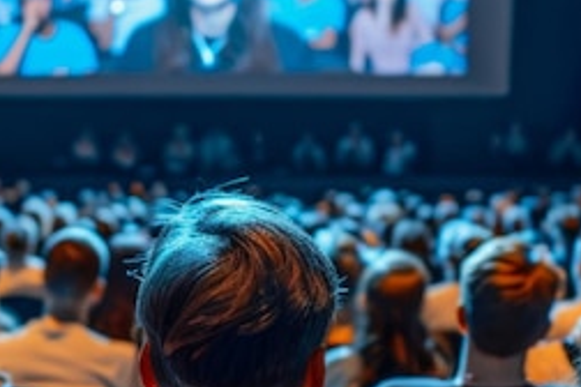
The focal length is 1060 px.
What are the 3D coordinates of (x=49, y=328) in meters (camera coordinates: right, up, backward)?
(-0.75, -0.42, -3.24)

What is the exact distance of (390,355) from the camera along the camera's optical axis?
3068 mm

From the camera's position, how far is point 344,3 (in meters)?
14.5

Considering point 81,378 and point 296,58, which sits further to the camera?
point 296,58

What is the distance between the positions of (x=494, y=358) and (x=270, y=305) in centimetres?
151

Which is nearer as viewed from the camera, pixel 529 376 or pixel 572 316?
pixel 529 376

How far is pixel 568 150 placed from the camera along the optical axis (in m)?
15.1

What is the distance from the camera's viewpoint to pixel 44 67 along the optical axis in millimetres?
14283

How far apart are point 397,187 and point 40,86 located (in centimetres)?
502

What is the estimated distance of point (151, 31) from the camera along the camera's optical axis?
14.3m

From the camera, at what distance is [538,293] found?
8.33 feet

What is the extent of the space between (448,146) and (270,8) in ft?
11.2

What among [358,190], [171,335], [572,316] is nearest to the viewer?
[171,335]

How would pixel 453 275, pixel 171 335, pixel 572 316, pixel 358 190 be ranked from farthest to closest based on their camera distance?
pixel 358 190, pixel 453 275, pixel 572 316, pixel 171 335

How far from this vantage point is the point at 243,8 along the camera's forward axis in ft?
47.1

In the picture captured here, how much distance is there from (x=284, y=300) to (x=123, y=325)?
99.8 inches

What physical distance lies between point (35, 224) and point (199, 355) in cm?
573

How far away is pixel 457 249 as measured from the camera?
196 inches

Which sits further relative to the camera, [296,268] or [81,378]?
[81,378]

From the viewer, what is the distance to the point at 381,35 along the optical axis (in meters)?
14.4

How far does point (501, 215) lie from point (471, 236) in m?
2.74

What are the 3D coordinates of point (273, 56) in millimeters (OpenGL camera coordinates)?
(-240, 1846, -14375)

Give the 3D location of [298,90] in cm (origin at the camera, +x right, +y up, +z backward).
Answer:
(10, 139, -1452)
